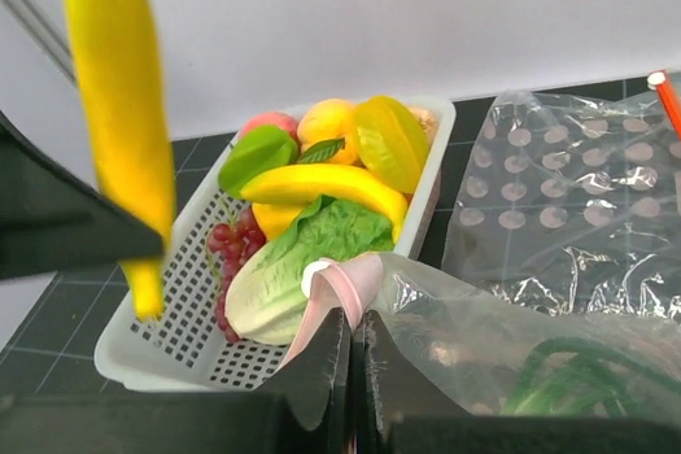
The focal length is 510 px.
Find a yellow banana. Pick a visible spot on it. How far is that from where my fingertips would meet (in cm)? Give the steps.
Where the fingertips would meet: pixel (353, 325), depth ≈ 14.9 cm
Yellow banana: pixel (110, 23), depth ≈ 19.7 cm
Ahead = object depth - fingertip depth = 19.7 - 14.9 = 4.8 cm
Right of the fingertips ≈ -9.6 cm
Down from the fingertips ≈ -11.2 cm
Total distance = √(ahead² + right² + down²) = √(4.8² + (-9.6)² + (-11.2)²) = 15.5 cm
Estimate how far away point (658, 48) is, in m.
0.56
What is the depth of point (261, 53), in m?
0.71
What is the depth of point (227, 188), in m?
0.53
